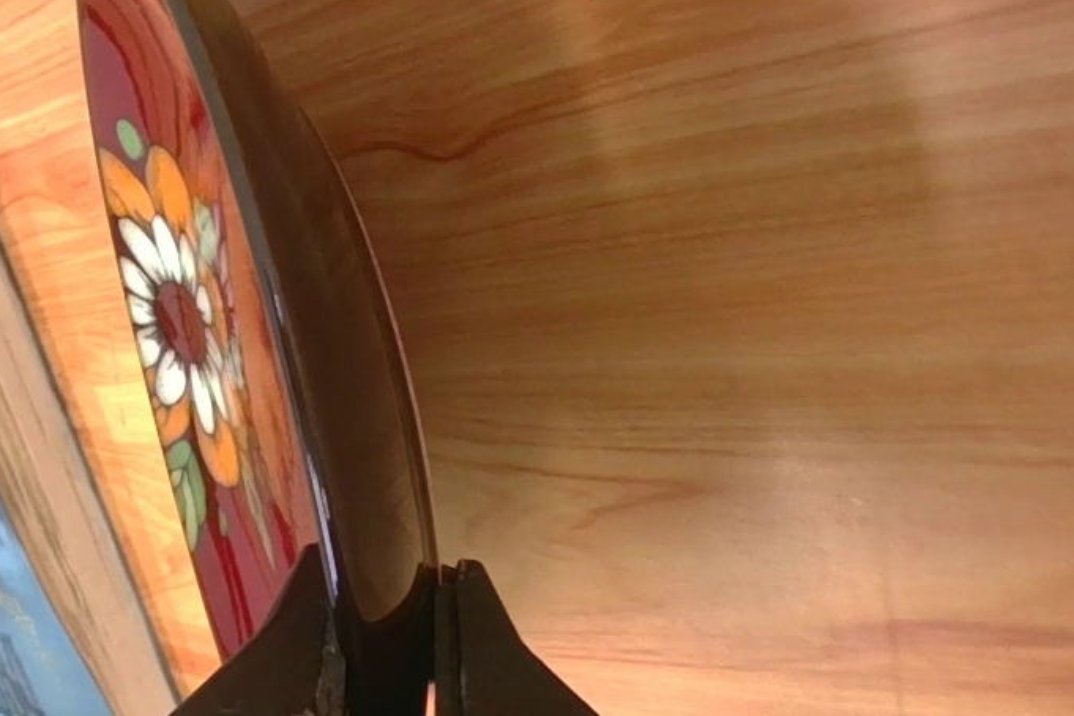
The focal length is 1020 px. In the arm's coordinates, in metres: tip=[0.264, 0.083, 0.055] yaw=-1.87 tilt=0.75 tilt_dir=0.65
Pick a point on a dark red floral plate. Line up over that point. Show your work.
Dark red floral plate: pixel (193, 339)
Where the gripper would land: (555, 460)
Error right in the picture ≈ -0.065 m
Error up in the picture ≈ 0.017 m
Picture right, in the arm's axes = (cos(yaw), sin(yaw)) = (cos(-1.87), sin(-1.87)) = (-0.295, -0.956)
Picture up, in the arm's axes = (-sin(yaw), cos(yaw)) = (0.956, -0.295)
Move = error right × picture right + error up × picture up = -0.065 × (-0.295, -0.956) + 0.017 × (0.956, -0.295) = (0.035, 0.057) m
Goal = tip + move = (0.264, 0.083) + (0.035, 0.057) = (0.299, 0.140) m
Distance to move = √(0.035² + 0.057²) = 0.067 m
Lined up already (within 0.02 m)? 0.067 ≥ 0.02, so no
